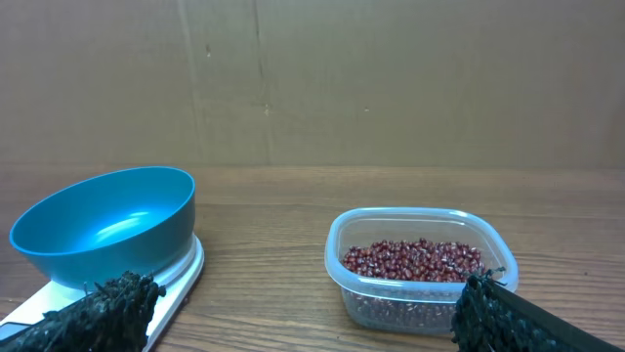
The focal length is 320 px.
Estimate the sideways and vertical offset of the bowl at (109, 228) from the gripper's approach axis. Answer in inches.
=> Left by 10 inches / down by 6 inches
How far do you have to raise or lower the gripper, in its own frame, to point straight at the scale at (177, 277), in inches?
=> Down by 6 inches
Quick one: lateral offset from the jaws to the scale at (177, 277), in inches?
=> Left by 6 inches
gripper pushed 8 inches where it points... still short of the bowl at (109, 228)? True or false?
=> True
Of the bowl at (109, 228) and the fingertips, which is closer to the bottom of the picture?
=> The fingertips
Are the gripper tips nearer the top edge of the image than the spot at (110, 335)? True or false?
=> True
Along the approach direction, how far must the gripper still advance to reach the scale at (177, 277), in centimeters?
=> 18 centimeters
